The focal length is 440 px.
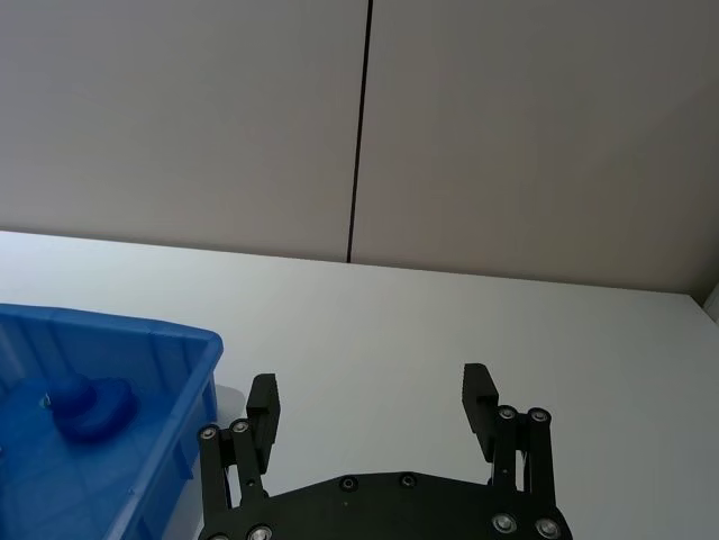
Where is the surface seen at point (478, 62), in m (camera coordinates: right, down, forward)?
(0.109, -0.189, 0.399)

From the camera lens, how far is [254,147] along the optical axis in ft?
1.51

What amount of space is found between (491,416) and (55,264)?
498mm

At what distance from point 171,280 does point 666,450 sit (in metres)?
0.48

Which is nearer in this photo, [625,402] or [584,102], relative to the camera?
[625,402]

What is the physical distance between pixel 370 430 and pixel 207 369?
5.38 inches

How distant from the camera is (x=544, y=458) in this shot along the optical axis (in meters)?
0.13

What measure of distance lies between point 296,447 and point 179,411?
0.10 meters

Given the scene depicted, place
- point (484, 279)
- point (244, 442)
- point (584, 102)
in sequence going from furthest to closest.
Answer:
point (484, 279) → point (584, 102) → point (244, 442)

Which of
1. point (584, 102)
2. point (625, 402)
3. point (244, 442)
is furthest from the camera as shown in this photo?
point (584, 102)

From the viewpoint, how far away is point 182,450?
27.1cm

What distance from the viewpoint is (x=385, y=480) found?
111mm

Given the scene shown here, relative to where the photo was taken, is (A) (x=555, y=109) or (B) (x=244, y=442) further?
(A) (x=555, y=109)

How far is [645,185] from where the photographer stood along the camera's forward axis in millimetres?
452

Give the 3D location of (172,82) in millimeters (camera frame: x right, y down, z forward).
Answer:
(-180, -183, 429)

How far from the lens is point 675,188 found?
0.45m

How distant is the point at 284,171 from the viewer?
47.3cm

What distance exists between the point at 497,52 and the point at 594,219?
8.34 inches

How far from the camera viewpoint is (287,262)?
0.52 meters

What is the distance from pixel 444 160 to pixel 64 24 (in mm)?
381

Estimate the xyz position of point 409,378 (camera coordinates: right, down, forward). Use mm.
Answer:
(46, 95, 391)

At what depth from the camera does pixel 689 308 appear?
496 millimetres

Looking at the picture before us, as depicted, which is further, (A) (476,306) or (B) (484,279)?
(B) (484,279)
